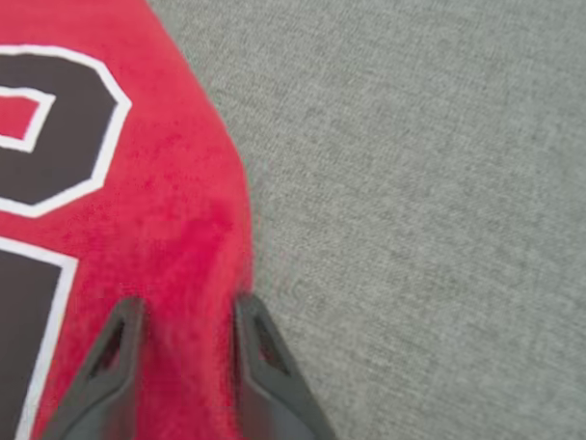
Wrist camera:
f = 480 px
From point [137, 158] to the red garment at [162, 172] it is 6 mm.
The distance from point [152, 406] to point [217, 299] is 25 mm.
From where the picture was taken, the red garment at [162, 172] is about 102 mm away.
In this photo, of point [137, 158] and point [213, 83], the more distant one is point [213, 83].
The Euclidean distance from point [213, 83] to point [489, 142] measures 78 mm.
Comparing point [217, 299] with point [489, 142], the nearer to the camera is point [217, 299].
Point [382, 255] sits 125 mm from the camera.
In this image, the depth of point [143, 305] is roughly 87 mm.
